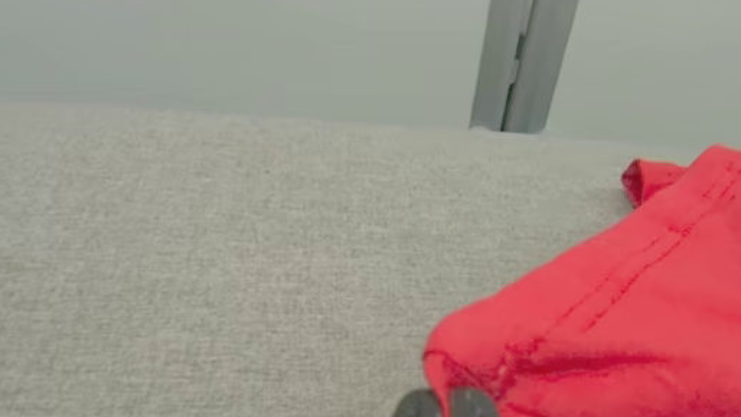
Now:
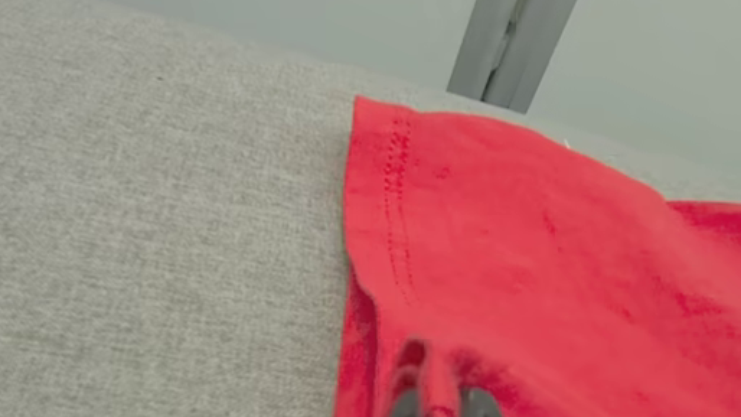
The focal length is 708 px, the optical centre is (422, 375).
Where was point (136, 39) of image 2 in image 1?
[239, 142]
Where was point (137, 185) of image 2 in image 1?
[279, 256]
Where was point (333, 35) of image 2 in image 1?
[364, 86]
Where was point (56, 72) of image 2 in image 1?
[195, 182]
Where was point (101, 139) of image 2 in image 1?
[244, 227]
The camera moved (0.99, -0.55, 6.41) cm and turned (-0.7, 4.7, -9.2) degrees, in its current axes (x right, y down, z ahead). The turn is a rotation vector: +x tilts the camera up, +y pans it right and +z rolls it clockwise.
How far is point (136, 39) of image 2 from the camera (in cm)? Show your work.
Match in image 1: (239, 142)
Lens distortion: small
Corrected for the turn = (239, 142) rotated by (0.7, -4.7, 9.2) degrees = (217, 95)
Disparity in x = 217 - 136 = 81 px
Pixels from centre = 217 - 422 = -205 px
Depth = (focal length * move right - pixels from centre * move ahead) / disparity = (708 * 0.99 - (-205) * 6.41) / 81 = (700.92 - (-1314.05)) / 81 = 2014.97 / 81 = 24.9 cm
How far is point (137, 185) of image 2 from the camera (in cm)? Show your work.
Match in image 1: (279, 256)
Lens distortion: small
Corrected for the turn = (279, 256) rotated by (0.7, -4.7, 9.2) degrees = (239, 218)
Disparity in x = 239 - 137 = 102 px
Pixels from centre = 239 - 422 = -183 px
Depth = (focal length * move right - pixels from centre * move ahead) / disparity = (708 * 0.99 - (-183) * 6.41) / 102 = (700.92 - (-1173.03)) / 102 = 1873.95 / 102 = 18.4 cm
